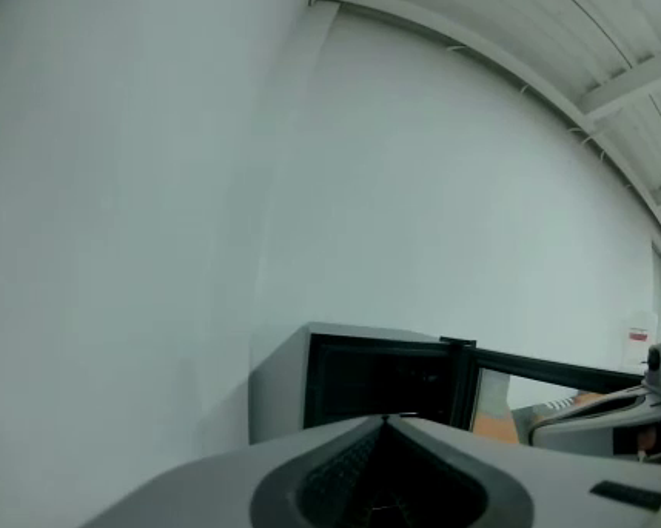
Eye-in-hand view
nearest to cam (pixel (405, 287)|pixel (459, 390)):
Pixel (459, 390).
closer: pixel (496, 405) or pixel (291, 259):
Pixel (496, 405).
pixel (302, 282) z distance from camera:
79.5 cm.
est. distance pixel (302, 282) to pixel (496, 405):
67.0 cm.
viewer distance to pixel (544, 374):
26.8 cm.
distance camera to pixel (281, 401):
72.7 cm.
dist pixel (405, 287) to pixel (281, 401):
61.6 cm.
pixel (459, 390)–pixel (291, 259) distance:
64.2 cm.
